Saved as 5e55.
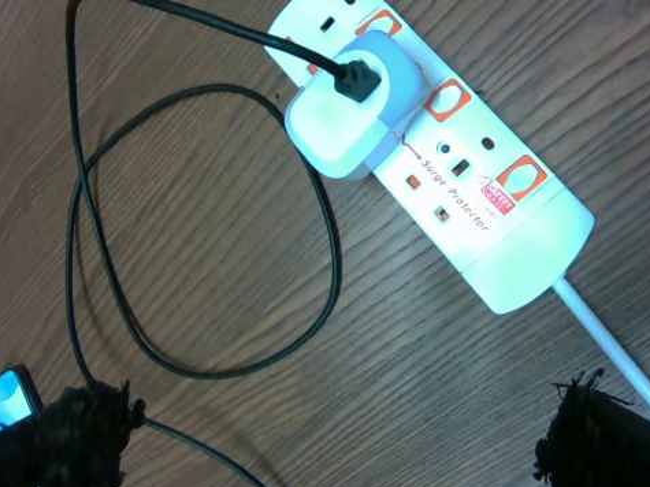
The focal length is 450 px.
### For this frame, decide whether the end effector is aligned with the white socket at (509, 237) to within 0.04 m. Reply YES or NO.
NO

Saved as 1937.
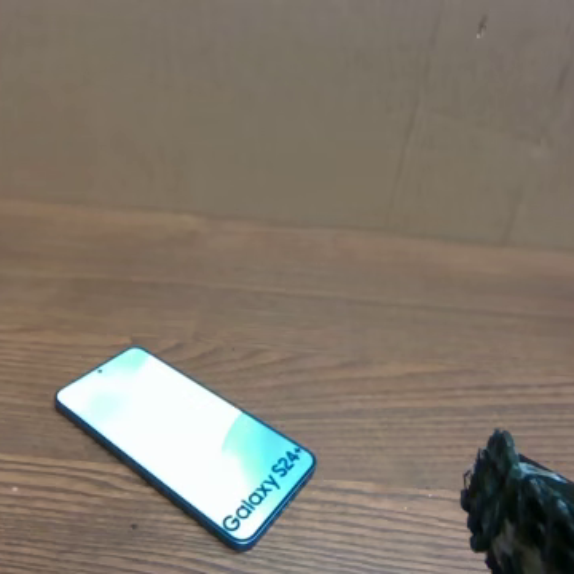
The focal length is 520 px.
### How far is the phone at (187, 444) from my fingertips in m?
approx. 0.218 m

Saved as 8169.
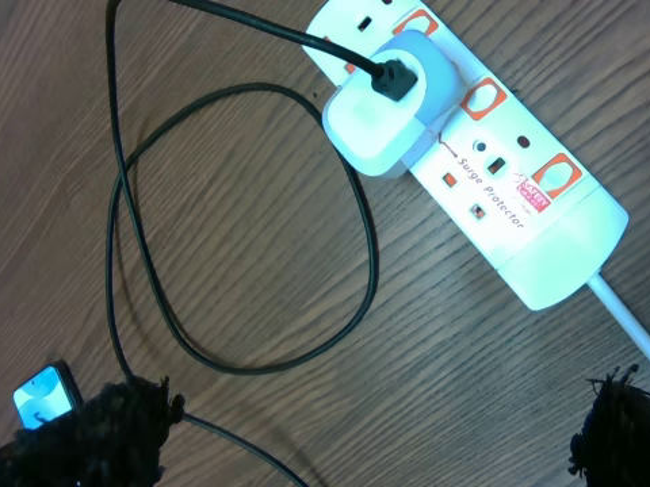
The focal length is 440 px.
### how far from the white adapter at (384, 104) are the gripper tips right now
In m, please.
approx. 0.150 m

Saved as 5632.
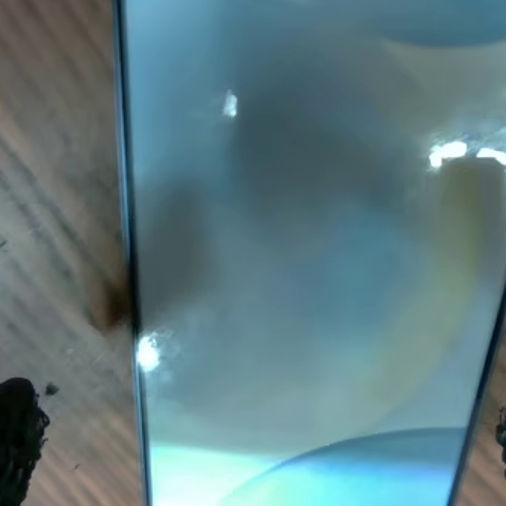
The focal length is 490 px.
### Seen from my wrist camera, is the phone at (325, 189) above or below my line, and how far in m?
up by 0.040 m

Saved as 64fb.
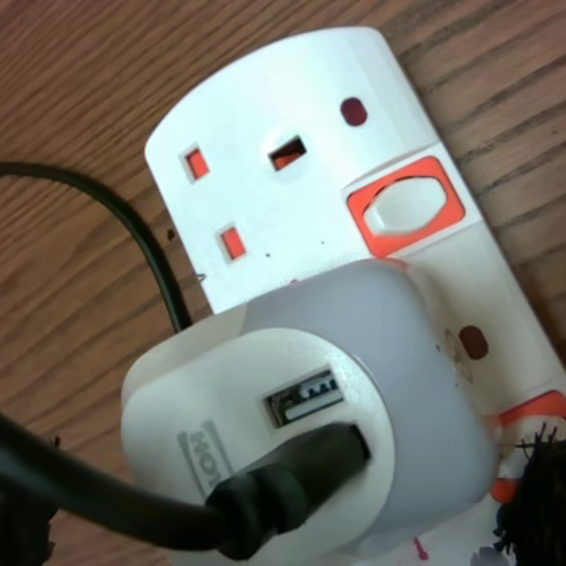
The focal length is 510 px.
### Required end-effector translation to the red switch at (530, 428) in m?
right by 0.047 m; up by 0.003 m; forward by 0.008 m

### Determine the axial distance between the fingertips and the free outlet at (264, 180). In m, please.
approx. 0.047 m

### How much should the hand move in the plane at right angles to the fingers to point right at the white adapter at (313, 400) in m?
right by 0.004 m; up by 0.021 m

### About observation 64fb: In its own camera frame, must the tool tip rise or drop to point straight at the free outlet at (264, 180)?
up

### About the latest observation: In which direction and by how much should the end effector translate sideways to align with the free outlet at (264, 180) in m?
left by 0.007 m

